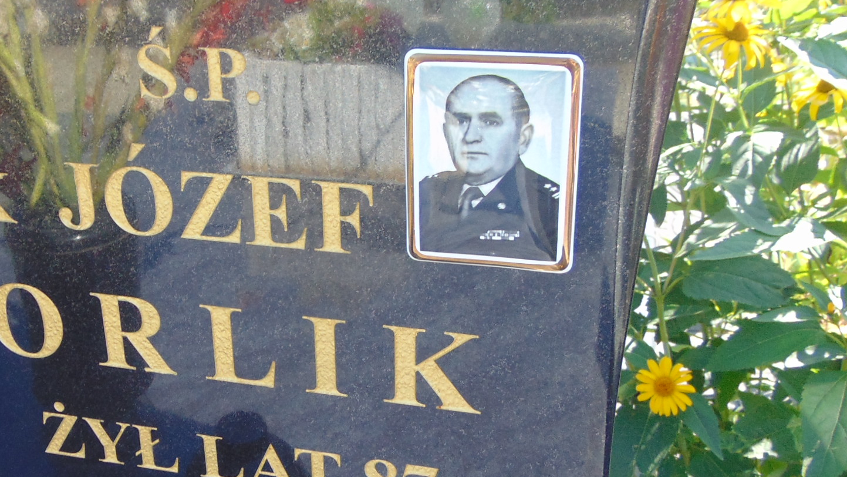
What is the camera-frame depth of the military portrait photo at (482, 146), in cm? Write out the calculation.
Opposite edges: (494, 51), (494, 265)
Real size parallel to the image plane ≈ 11.3 cm
Size in pixels = 265 − 51 = 214 px
Focal length ≈ 1100 px
Depth = focal length × real size ÷ size in pixels = 1100 × 11.3 ÷ 214 = 58.1 cm
